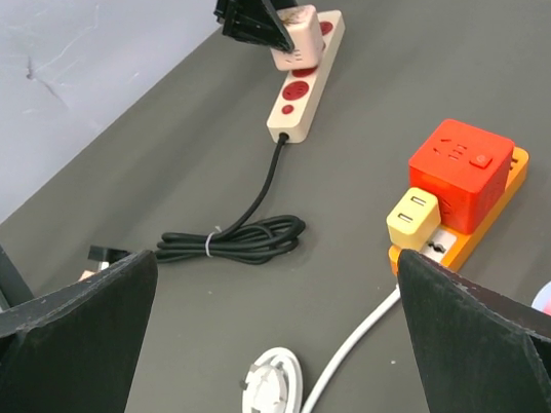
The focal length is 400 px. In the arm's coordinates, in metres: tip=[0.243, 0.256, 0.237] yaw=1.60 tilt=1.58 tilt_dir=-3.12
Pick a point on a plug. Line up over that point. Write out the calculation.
Plug: pixel (414, 220)
Spot straight below the gripper: (368, 407)
Error right in the image ≈ 0.061 m
Error up in the image ≈ 0.109 m
Image right, in the arm's axes = (cos(yaw), sin(yaw)) = (cos(1.60), sin(1.60)) = (-0.029, 1.000)
Image up, in the arm's axes = (-sin(yaw), cos(yaw)) = (-1.000, -0.029)
Move = error right · image right + error up · image up = 0.061 · (-0.029, 1.000) + 0.109 · (-1.000, -0.029) = (-0.111, 0.058) m
Goal = tip + move = (0.243, 0.256) + (-0.111, 0.058) = (0.132, 0.314) m
Distance to move = √((-0.111)² + 0.058²) = 0.125 m
Lined up already (within 0.02 m)? 0.125 ≥ 0.02, so no
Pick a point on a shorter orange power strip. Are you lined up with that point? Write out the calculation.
Shorter orange power strip: pixel (449, 247)
Spot straight below the gripper: (368, 407)
Error right in the image ≈ 0.087 m
Error up in the image ≈ 0.107 m
Image right, in the arm's axes = (cos(yaw), sin(yaw)) = (cos(1.60), sin(1.60)) = (-0.029, 1.000)
Image up, in the arm's axes = (-sin(yaw), cos(yaw)) = (-1.000, -0.029)
Move = error right · image right + error up · image up = 0.087 · (-0.029, 1.000) + 0.107 · (-1.000, -0.029) = (-0.110, 0.084) m
Goal = tip + move = (0.243, 0.256) + (-0.110, 0.084) = (0.133, 0.340) m
Distance to move = √((-0.110)² + 0.084²) = 0.138 m
Lined up (within 0.02 m)? 0.138 ≥ 0.02, so no
